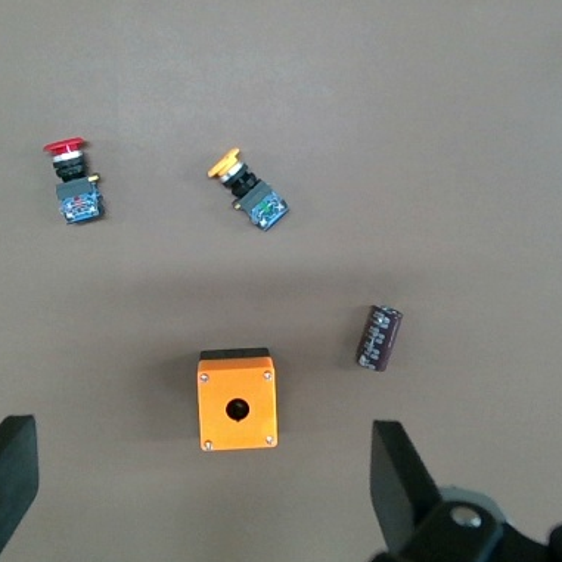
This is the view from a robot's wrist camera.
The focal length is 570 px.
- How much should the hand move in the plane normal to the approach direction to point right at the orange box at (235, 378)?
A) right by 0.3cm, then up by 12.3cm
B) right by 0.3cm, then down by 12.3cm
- B
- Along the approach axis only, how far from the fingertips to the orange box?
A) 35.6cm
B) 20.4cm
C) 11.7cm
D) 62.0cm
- A
